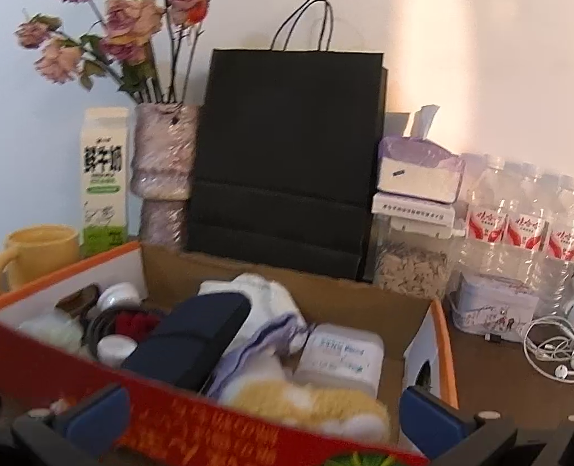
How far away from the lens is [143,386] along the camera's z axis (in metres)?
0.20

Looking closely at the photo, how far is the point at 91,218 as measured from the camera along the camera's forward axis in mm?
591

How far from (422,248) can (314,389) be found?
322mm

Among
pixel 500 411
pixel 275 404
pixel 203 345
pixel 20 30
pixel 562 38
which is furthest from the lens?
pixel 20 30

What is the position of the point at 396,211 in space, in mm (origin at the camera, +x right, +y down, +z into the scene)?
(128, -27, 472)

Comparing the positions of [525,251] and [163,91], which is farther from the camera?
[163,91]

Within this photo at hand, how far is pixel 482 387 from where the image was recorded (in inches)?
14.07

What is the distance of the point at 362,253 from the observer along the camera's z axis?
538mm

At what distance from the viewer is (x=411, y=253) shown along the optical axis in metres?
0.51

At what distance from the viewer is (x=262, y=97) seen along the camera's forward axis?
55.2 centimetres

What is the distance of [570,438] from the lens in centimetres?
6.5

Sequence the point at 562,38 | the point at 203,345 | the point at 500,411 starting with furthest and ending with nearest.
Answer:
1. the point at 562,38
2. the point at 500,411
3. the point at 203,345

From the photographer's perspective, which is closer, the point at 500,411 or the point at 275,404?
the point at 275,404

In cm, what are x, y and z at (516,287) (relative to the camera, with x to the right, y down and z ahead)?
(30.6, 6.3, 48.9)

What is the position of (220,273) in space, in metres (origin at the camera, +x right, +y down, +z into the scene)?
(-0.070, 0.042, 0.432)

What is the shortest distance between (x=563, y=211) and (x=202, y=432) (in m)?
0.57

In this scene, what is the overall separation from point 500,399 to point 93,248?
59.1cm

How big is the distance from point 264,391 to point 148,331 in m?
0.14

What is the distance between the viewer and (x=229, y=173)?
22.96 inches

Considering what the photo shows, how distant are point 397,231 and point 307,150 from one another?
0.16m

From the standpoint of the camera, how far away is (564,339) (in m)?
0.45

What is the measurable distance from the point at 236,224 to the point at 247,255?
46 mm
